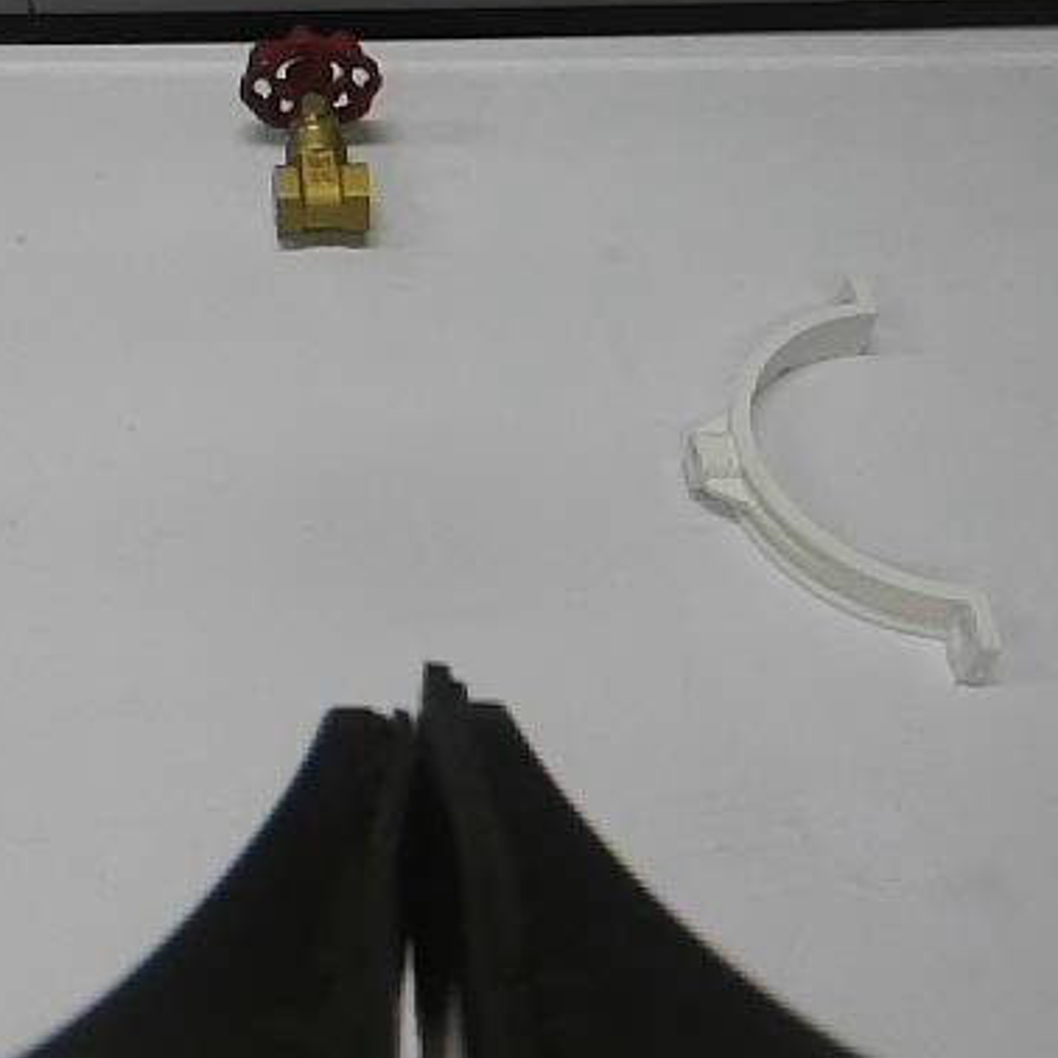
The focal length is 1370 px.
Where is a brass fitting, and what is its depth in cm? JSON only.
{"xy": [317, 186], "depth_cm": 48.1}
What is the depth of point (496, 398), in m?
0.454
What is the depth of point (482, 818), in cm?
9.9
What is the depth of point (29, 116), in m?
0.530
